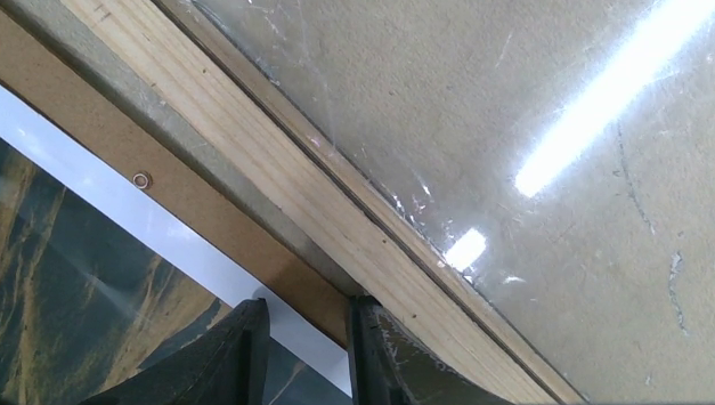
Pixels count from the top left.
farther-by the spot at (65, 366) vs the spot at (227, 335) = 4.6 cm
depth reading for the spot at (51, 358) = 14.9 cm
the spot at (696, 204) observed depth = 15.0 cm
